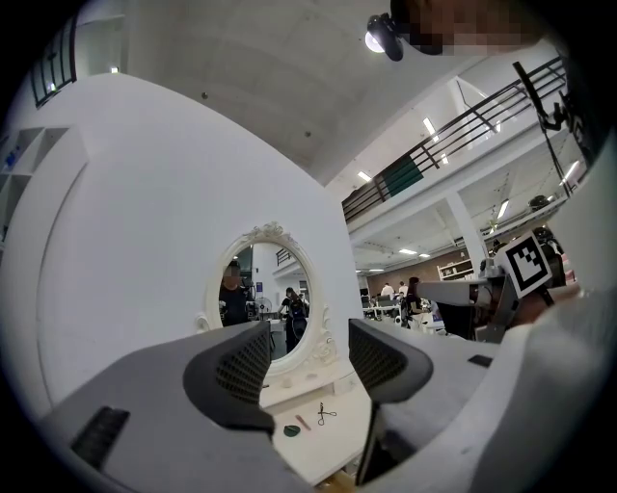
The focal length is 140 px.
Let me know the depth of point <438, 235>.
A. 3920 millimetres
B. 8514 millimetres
A
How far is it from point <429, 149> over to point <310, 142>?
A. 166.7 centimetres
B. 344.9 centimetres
B
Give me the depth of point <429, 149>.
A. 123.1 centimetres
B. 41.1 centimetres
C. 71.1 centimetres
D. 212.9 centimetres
D
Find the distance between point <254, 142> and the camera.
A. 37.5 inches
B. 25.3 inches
A
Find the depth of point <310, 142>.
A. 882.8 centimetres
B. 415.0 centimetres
B
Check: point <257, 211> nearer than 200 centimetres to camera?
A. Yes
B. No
A
